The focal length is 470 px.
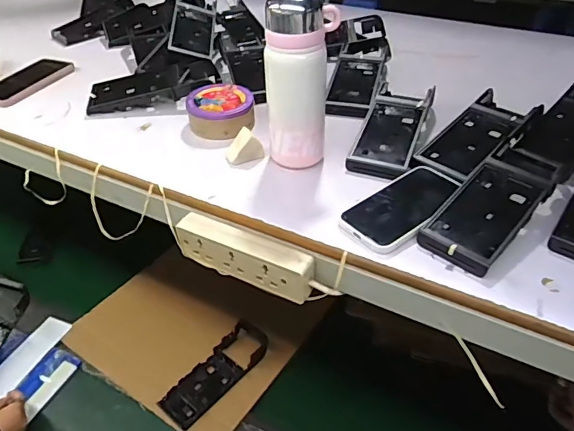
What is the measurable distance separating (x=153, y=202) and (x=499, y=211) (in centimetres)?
41.7

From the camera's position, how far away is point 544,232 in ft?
1.662

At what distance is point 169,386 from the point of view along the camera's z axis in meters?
0.869

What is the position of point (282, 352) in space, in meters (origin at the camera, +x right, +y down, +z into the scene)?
(-0.009, 0.269, 0.930)

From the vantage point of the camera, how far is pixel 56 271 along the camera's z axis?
3.922ft

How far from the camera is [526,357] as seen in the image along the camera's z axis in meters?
0.444

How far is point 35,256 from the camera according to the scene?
1185 mm

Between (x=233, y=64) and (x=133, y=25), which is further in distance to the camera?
(x=133, y=25)

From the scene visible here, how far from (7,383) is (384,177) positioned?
825 mm

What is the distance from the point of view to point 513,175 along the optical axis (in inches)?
21.26

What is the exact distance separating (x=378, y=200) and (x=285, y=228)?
0.374 ft

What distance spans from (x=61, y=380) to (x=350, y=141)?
2.351ft

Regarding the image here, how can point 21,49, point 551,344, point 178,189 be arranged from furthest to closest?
point 21,49
point 178,189
point 551,344

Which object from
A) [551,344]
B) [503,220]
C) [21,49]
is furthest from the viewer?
[21,49]

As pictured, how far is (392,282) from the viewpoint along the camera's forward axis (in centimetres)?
48.0

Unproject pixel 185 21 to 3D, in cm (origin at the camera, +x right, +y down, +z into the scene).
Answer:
(-19.0, -36.4, 88.1)

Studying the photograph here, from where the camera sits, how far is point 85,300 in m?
1.205

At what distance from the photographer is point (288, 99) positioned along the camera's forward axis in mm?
559

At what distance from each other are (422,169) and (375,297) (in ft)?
0.603

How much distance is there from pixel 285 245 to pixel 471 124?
0.327 metres

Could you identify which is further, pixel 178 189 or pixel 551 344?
pixel 178 189

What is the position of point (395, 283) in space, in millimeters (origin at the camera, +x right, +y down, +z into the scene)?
(111, 69, 478)
